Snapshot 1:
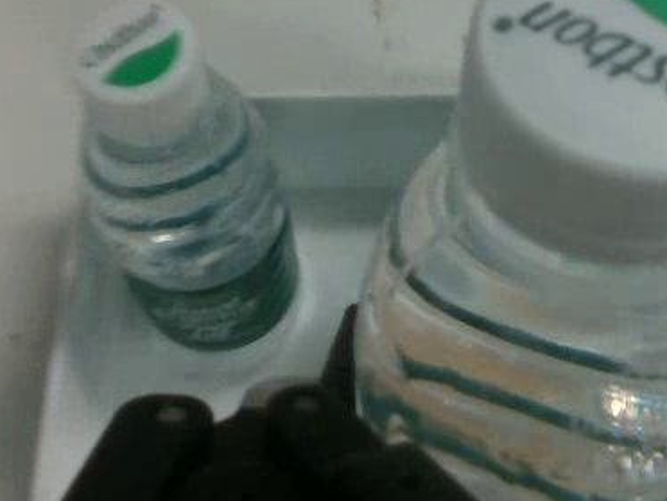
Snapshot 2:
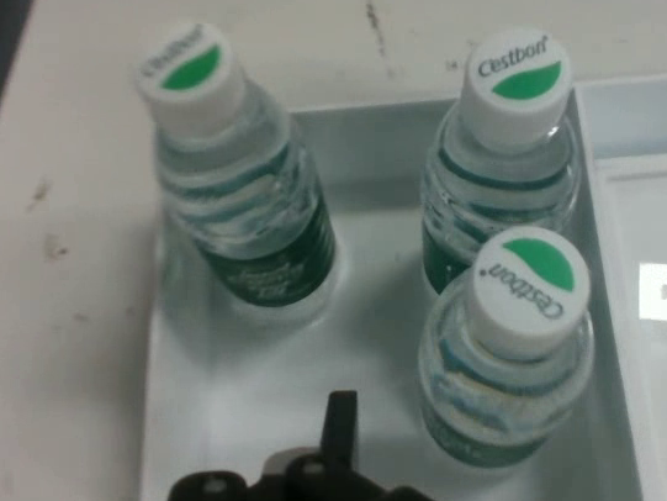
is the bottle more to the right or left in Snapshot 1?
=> Left
